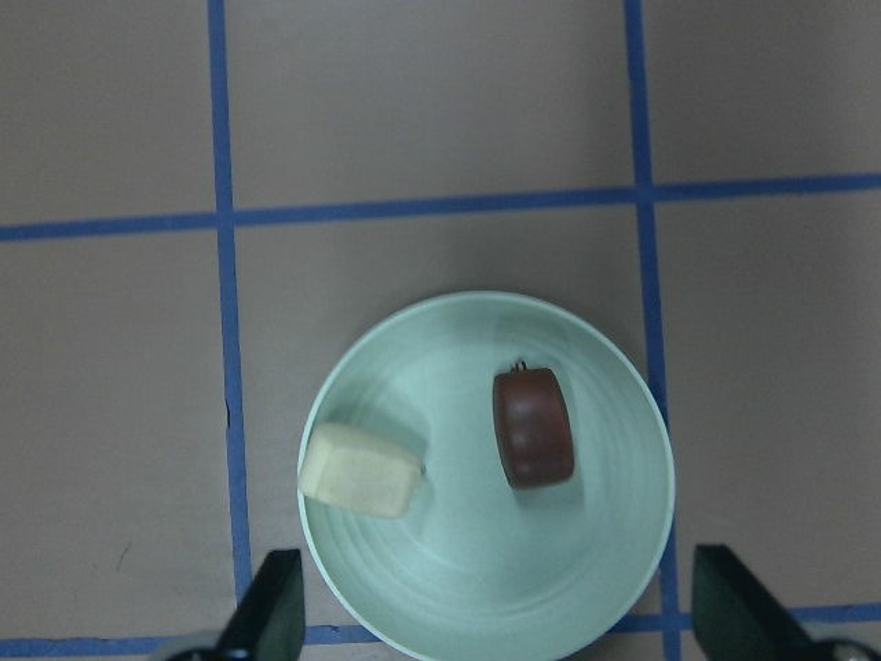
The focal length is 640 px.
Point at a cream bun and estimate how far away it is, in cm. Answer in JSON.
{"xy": [361, 473], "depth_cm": 32.1}
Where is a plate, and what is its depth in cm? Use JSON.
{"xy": [481, 577], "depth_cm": 36.2}
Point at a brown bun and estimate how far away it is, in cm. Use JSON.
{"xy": [534, 426], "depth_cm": 32.1}
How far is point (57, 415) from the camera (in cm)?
37.4
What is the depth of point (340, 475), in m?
0.32
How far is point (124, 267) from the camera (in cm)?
37.4
